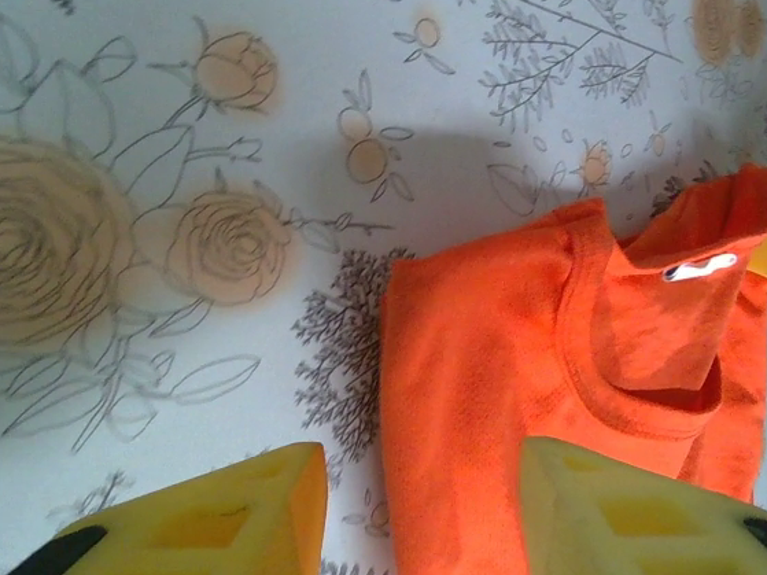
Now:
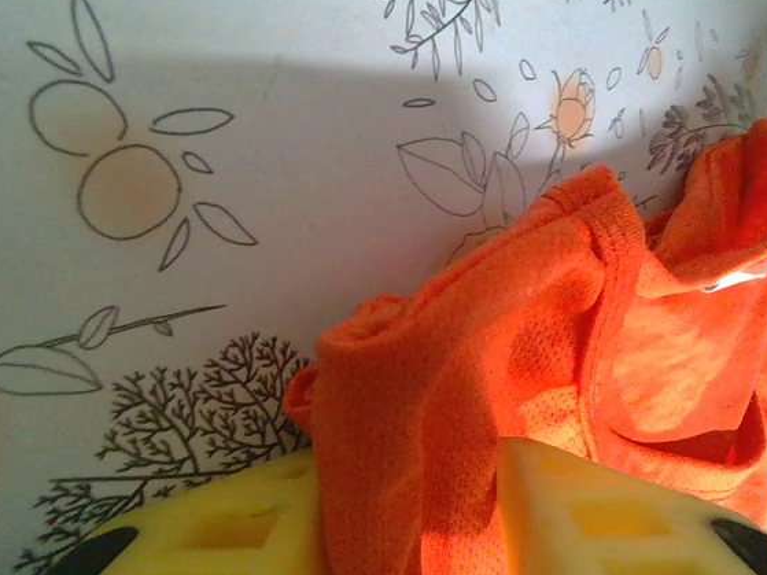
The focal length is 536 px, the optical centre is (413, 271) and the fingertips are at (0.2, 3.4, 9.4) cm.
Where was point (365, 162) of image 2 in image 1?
[470, 171]
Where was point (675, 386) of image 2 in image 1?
[645, 348]
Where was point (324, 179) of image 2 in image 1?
[449, 175]
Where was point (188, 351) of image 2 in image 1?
[376, 246]
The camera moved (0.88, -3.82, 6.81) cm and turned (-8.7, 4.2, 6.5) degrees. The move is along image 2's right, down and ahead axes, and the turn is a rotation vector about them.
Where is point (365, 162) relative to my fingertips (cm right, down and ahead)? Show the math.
Same point in image 1: (470, 171)
Lens distortion: small
Corrected for the turn = (470, 171) rotated by (8.7, -4.2, -6.5) degrees = (415, 81)
Shift in y = 81 − 162 = -81 px
Pixels from centre = 81 − 271 = -190 px
Depth = (focal length × move down − pixels from centre × move ahead) ÷ shift = (536 × (-3.82) − (-190) × 6.81) ÷ (-81) = (-2047.52 − (-1293.9)) ÷ (-81) = -753.62 ÷ (-81) = 9.3 cm
Right of the camera = (x − centre x) × depth ÷ focal length = (365 − 413) × 9.3 ÷ 536 = -0.8 cm
Down from the camera = (y − centre y) × depth ÷ focal length = (162 − 271) × 9.3 ÷ 536 = -1.9 cm
From the fingertips = (right, down, depth) − fingertips = (-0.8, -1.9, 9.3) − (0.2, 3.4, 9.4) = (-1.0, -5.3, -0.1) cm
Between the fingers? no
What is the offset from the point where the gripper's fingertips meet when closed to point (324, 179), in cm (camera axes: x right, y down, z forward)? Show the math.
Same point in image 1: (449, 175)
Lens distortion: small
Corrected for the turn = (449, 175) rotated by (8.7, -4.2, -6.5) degrees = (394, 87)
Shift in y = 87 − 179 = -92 px
Pixels from centre = 87 − 271 = -184 px
Depth = (focal length × move down − pixels from centre × move ahead) ÷ shift = (536 × (-3.82) − (-184) × 6.81) ÷ (-92) = (-2047.52 − (-1253.04)) ÷ (-92) = -794.48 ÷ (-92) = 8.6 cm
Right of the camera = (x − centre x) × depth ÷ focal length = (324 − 413) × 8.6 ÷ 536 = -1.4 cm
Down from the camera = (y − centre y) × depth ÷ focal length = (179 − 271) × 8.6 ÷ 536 = -1.5 cm
From the fingertips = (right, down, depth) − fingertips = (-1.4, -1.5, 8.6) − (0.2, 3.4, 9.4) = (-1.6, -4.9, -0.8) cm
Between the fingers? no
